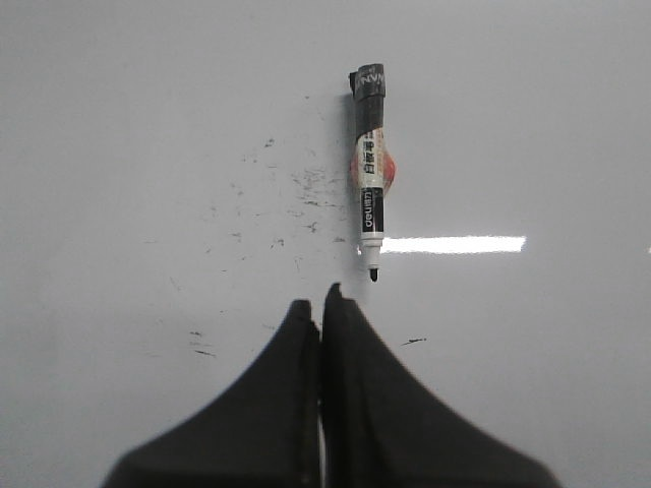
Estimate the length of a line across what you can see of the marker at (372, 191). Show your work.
True size ≈ 13.6 cm
Opposite edges: (370, 64), (375, 281)
Size in the image = √((375 − 370)² + (281 − 64)²) = 217 px
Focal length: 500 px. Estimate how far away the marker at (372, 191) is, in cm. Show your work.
Distance from the camera = focal length × true size / size in the image = 500 × 13.6 / 217 = 31.3 cm
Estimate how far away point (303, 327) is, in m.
0.10
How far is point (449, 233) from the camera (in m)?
0.34
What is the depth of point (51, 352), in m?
0.33
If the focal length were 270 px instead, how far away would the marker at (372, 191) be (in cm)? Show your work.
Distance from the camera = focal length × true size / size in the image = 270 × 13.6 / 217 = 16.9 cm
